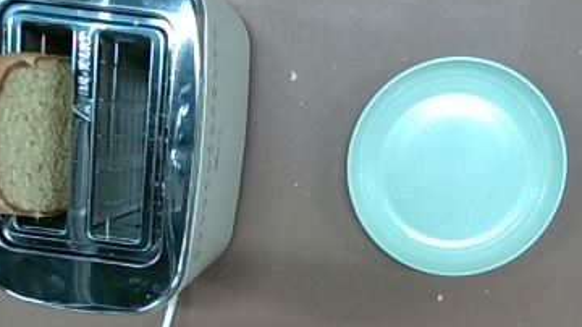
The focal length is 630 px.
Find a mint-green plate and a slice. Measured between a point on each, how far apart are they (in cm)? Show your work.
Mint-green plate: at (456, 157), depth ≈ 58.3 cm
Slice: at (21, 93), depth ≈ 38.9 cm
Offset across the image ≈ 30.7 cm
Depth offset = 58.3 - 38.9 = 19.4 cm
Distance = √(offset across the image² + depth offset²) = √(30.7² + 19.4²) = 36.3 cm
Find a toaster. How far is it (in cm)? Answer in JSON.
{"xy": [159, 50], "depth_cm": 40.4}
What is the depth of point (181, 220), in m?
0.430
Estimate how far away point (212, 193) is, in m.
0.484
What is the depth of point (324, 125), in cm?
59.0
